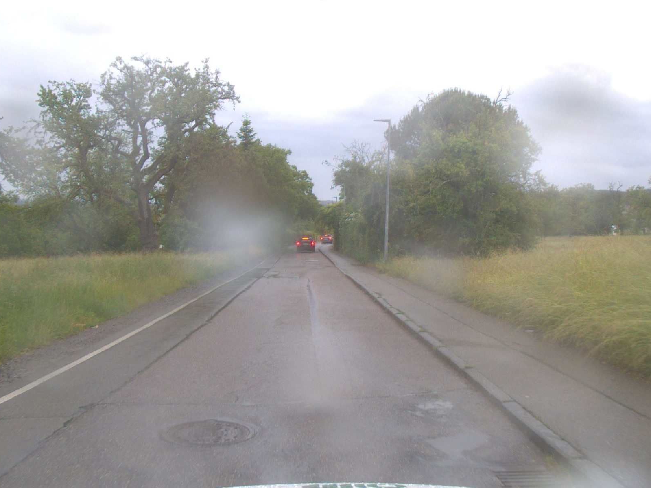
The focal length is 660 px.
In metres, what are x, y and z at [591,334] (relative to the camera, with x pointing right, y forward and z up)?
(3.04, 7.54, -0.98)

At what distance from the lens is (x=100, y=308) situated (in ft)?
44.5

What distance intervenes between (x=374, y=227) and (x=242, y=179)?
15799 millimetres

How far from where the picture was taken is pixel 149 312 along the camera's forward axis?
14681 millimetres

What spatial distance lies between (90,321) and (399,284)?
10.6 m

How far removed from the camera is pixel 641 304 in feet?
24.9

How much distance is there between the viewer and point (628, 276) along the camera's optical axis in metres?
8.70

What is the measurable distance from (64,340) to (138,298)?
17.2 ft

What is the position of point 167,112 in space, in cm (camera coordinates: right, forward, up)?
(-725, 3011, 578)

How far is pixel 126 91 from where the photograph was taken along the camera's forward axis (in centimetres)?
3081

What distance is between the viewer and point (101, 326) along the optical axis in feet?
40.9

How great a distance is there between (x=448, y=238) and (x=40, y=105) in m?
21.1

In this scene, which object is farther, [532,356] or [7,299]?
[7,299]

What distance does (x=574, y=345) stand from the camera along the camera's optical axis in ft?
29.3

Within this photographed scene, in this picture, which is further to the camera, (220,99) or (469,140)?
(220,99)

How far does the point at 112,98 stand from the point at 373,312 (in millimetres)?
24689

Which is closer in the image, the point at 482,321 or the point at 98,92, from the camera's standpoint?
the point at 482,321

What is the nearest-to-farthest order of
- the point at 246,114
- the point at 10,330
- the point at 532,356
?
the point at 532,356, the point at 10,330, the point at 246,114

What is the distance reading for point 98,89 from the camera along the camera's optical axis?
2967 cm

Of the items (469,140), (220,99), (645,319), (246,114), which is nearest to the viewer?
(645,319)

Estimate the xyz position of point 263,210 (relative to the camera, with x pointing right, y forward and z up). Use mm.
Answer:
(-5908, 62412, 2989)

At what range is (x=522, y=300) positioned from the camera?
10581 millimetres

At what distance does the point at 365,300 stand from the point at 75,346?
27.6ft
